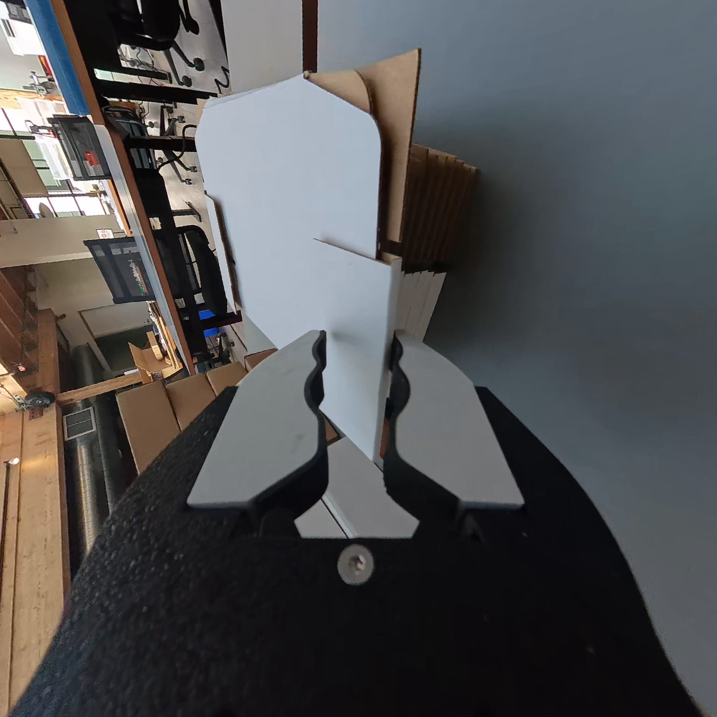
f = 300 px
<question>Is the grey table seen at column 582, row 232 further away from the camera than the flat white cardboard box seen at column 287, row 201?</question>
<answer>No</answer>
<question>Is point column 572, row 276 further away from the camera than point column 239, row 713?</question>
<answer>Yes</answer>
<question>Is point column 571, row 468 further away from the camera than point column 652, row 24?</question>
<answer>Yes</answer>
